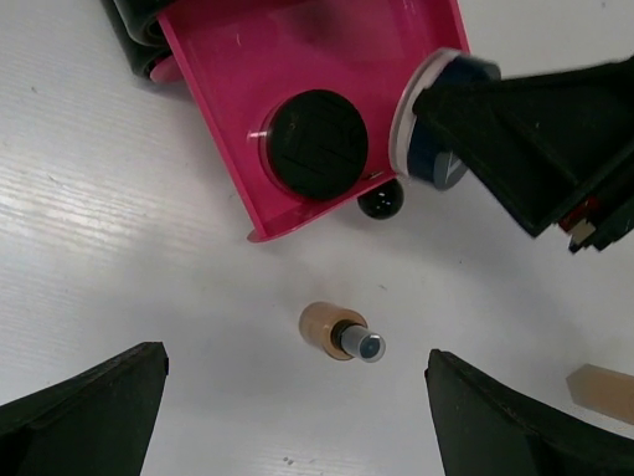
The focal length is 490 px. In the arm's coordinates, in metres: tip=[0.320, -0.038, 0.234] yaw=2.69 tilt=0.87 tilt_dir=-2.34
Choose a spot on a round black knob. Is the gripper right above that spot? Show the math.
Round black knob: pixel (380, 204)
Spot straight below the gripper: (201, 305)
Error right in the image ≈ 0.101 m
Error up in the image ≈ 0.068 m
Image right, in the arm's axes = (cos(yaw), sin(yaw)) = (cos(2.69), sin(2.69)) = (-0.900, 0.436)
Image up, in the arm's axes = (-sin(yaw), cos(yaw)) = (-0.436, -0.900)
Move = error right · image right + error up · image up = 0.101 · (-0.900, 0.436) + 0.068 · (-0.436, -0.900) = (-0.121, -0.017) m
Goal = tip + move = (0.320, -0.038) + (-0.121, -0.017) = (0.199, -0.055) m
Length of the move = √((-0.121)² + (-0.017)²) = 0.122 m
Lined up (within 0.02 m)? 0.122 ≥ 0.02, so no
